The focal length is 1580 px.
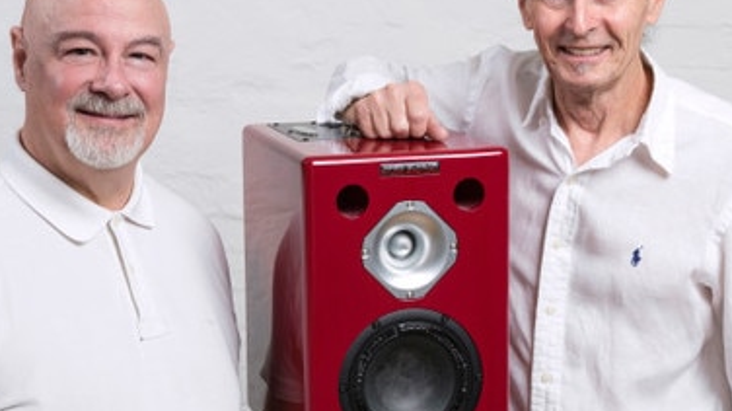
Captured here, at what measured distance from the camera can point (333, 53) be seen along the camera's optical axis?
252 cm

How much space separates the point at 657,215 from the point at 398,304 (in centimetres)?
31

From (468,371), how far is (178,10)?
1209 millimetres

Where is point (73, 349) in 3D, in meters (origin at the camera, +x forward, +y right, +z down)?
(1.46, -0.27, 0.13)

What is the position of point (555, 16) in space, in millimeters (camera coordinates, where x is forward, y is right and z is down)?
(1598, 192, -191)

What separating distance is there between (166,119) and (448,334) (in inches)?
46.0

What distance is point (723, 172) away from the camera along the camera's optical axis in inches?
63.2

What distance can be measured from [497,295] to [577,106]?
0.82 feet

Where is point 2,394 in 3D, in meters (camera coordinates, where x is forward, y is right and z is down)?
(1.42, -0.33, 0.17)

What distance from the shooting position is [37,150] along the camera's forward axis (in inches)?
60.2

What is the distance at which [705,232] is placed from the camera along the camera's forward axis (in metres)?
1.60

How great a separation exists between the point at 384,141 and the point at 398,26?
94 centimetres

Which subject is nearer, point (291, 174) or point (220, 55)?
point (291, 174)

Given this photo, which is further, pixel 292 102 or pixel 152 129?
pixel 292 102

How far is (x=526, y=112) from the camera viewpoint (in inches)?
67.3

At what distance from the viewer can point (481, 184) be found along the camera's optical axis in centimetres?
149

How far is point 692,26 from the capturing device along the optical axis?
242cm

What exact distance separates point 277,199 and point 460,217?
0.66ft

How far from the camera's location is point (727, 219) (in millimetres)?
1596

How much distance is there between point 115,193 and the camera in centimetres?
155
